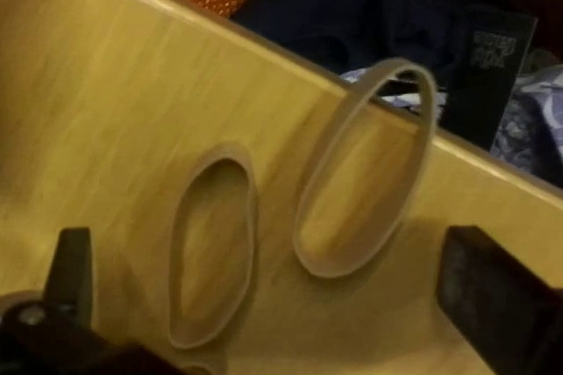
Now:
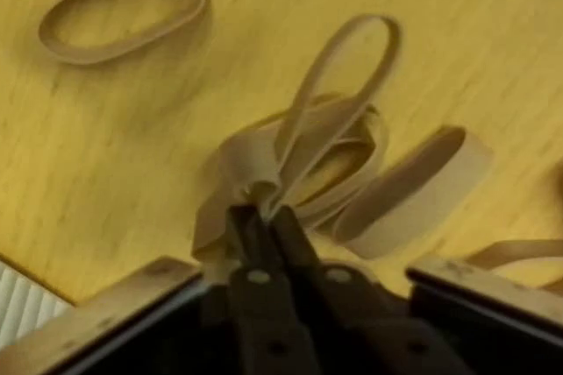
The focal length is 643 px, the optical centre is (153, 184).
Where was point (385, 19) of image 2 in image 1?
out of view
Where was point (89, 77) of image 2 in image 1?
out of view
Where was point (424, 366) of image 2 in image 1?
on the gripper
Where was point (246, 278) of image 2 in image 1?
on the gripper
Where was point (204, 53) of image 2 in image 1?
out of view
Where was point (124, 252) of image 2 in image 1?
out of view
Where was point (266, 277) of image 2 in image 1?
on the gripper
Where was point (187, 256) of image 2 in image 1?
out of view
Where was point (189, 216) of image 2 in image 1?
out of view
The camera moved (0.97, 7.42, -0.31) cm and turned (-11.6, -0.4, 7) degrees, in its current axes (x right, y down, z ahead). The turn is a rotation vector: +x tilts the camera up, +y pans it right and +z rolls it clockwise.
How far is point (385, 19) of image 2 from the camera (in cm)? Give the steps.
Match in image 1: out of view, so can't triangulate
Depth ≈ 19.6 cm
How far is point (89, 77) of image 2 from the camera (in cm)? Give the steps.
Match in image 1: out of view, so can't triangulate
Depth ≈ 21.7 cm
